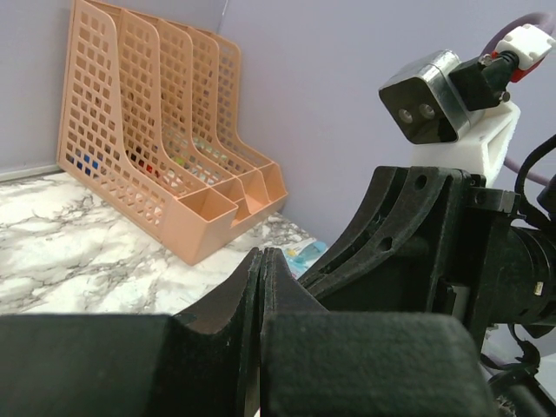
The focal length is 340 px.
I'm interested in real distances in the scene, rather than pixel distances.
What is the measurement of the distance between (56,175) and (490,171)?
633 mm

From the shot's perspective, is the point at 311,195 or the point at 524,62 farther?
the point at 311,195

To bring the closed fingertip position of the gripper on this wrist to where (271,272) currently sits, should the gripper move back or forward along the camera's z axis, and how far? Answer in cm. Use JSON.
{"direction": "back", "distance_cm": 4.0}

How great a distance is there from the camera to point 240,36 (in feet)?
2.444

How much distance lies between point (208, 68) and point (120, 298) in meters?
0.486

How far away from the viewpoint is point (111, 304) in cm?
41.7

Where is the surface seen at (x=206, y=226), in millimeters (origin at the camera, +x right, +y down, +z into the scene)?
(-107, 19, 488)

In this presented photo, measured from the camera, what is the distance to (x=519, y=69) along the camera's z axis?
6.10 inches

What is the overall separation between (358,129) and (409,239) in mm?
580

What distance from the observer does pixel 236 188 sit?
25.21 inches

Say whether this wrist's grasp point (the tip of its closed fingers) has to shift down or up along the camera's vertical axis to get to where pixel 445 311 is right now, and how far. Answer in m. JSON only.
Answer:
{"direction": "down", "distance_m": 0.025}

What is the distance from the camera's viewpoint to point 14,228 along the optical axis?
451mm

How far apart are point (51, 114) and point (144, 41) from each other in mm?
192

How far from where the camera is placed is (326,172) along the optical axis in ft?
2.446

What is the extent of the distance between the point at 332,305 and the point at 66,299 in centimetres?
37.4

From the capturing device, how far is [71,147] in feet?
1.874

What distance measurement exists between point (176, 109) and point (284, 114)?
0.755 ft

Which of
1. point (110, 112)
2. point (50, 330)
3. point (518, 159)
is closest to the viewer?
point (50, 330)

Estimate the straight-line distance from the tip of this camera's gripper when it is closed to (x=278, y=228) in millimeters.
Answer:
576

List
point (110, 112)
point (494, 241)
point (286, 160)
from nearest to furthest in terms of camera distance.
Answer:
point (494, 241) → point (110, 112) → point (286, 160)

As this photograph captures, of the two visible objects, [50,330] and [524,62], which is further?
[524,62]

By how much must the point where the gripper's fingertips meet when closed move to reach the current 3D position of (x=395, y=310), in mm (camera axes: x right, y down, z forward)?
(63, 29, 16)

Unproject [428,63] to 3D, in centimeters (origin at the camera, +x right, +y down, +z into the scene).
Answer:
(7.2, -7.3, 16.4)

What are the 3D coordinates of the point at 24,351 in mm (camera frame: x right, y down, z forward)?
(-24, 13, 31)

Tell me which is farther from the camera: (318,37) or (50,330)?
(318,37)

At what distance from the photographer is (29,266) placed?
414 mm

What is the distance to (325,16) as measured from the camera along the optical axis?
2.162 ft
